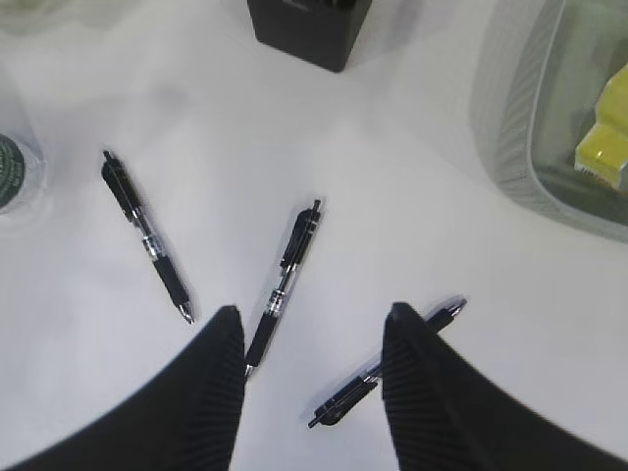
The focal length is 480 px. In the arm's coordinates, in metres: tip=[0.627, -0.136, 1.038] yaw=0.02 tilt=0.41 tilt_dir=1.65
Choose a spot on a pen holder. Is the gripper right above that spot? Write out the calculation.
Pen holder: pixel (312, 24)
Spot straight below the gripper: (312, 244)
Error right in the image ≈ 0.000 m
Error up in the image ≈ 0.147 m
Image right, in the arm's axes = (cos(yaw), sin(yaw)) = (cos(0.02), sin(0.02)) = (1.000, 0.020)
Image up, in the arm's axes = (-sin(yaw), cos(yaw)) = (-0.020, 1.000)
Move = error right * image right + error up * image up = 0.000 * (1.000, 0.020) + 0.147 * (-0.020, 1.000) = (-0.003, 0.147) m
Goal = tip + move = (0.627, -0.136) + (-0.003, 0.147) = (0.624, 0.011) m
Length of the move = sqrt((-0.003)^2 + 0.147^2) = 0.147 m
Lined up (within 0.02 m)? 0.147 >= 0.02, so no
